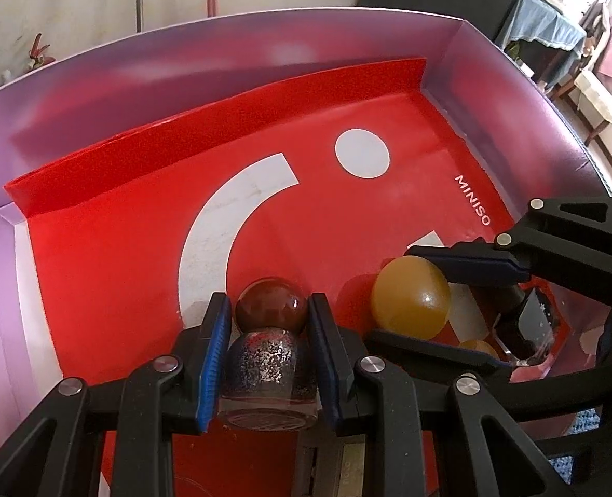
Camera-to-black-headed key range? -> The camera can't see the black-headed key from here.
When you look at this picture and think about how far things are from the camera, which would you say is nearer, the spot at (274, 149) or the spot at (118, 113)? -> The spot at (118, 113) is nearer the lens.
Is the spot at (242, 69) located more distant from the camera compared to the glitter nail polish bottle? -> Yes
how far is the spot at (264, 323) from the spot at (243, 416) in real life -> Around 3.3 centimeters.
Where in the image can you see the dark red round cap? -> (271, 309)
